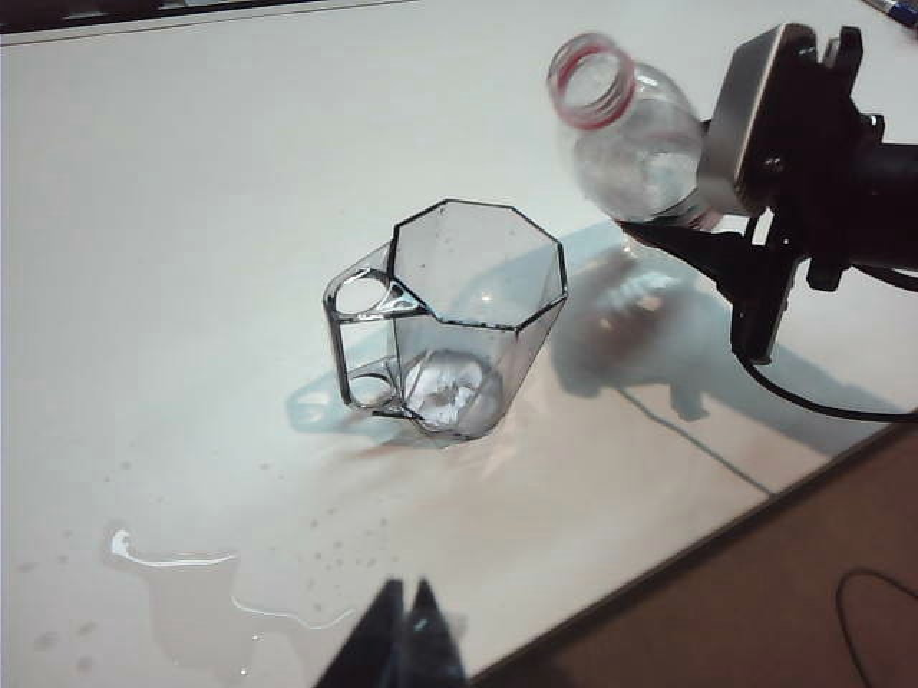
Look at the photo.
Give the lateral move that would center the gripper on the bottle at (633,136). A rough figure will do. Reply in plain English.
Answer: To line the gripper up with the bottle at (633,136), it needs to move 0.08 metres to the right.
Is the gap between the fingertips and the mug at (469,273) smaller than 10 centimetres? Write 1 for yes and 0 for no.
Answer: 0
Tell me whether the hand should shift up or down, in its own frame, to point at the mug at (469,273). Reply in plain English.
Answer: In the gripper's own frame, the vertical direction toward the mug at (469,273) is down.
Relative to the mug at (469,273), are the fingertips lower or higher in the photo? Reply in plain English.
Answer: The fingertips are lower in the photo.
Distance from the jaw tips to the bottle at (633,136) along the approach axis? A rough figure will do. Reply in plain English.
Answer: Along where the gripper points, the separation between its tips and the bottle at (633,136) is 0.23 metres.
